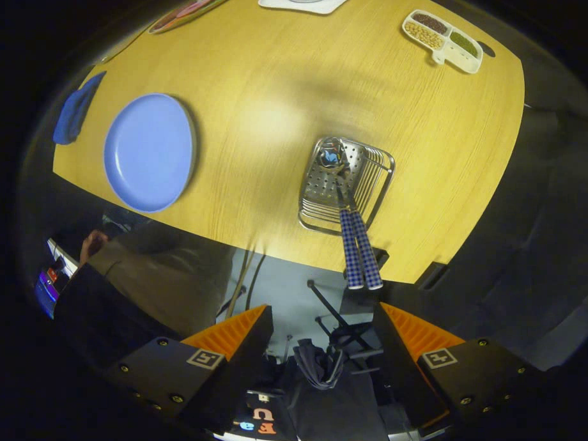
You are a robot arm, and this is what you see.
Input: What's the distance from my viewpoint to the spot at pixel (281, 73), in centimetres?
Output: 18.7 cm
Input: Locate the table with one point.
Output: (271, 85)
